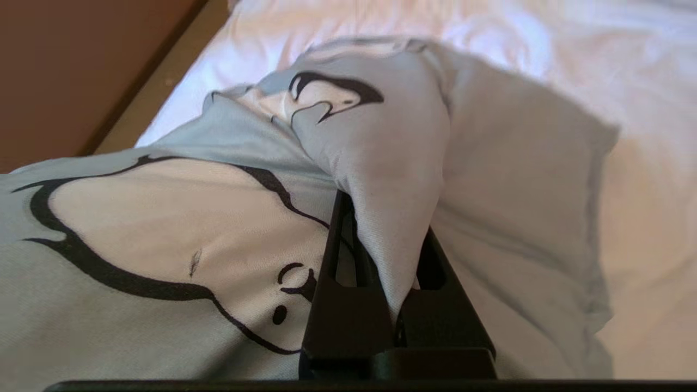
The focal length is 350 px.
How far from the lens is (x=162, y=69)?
146.2 centimetres

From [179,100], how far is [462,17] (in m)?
0.467

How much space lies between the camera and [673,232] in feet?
1.176

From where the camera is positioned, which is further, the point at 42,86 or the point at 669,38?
the point at 42,86

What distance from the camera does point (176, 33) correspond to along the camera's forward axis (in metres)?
1.507

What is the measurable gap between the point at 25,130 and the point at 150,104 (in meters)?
0.408

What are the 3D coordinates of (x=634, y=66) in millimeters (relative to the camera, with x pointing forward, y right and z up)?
(487, 401, 186)

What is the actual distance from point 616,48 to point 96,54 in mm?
1436

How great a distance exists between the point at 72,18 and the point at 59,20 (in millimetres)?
43

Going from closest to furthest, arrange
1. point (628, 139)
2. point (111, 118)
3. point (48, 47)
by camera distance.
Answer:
1. point (628, 139)
2. point (48, 47)
3. point (111, 118)

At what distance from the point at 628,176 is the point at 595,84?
0.506 feet

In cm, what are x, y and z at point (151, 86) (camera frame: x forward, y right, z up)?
(141.1, -80.3, 45.0)

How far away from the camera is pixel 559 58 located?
0.504 m

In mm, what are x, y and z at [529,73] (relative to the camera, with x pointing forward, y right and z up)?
(495, 256, 177)

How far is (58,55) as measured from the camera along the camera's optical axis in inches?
41.54

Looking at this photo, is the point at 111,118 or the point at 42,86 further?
the point at 111,118

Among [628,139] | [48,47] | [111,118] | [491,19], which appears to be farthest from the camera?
[111,118]

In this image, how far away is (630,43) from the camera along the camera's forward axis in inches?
20.07

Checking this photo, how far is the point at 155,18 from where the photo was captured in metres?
1.385

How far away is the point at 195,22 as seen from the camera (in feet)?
5.274

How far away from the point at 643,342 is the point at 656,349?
0.033 ft

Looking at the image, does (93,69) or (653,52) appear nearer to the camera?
(653,52)

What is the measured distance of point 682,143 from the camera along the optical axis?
416mm
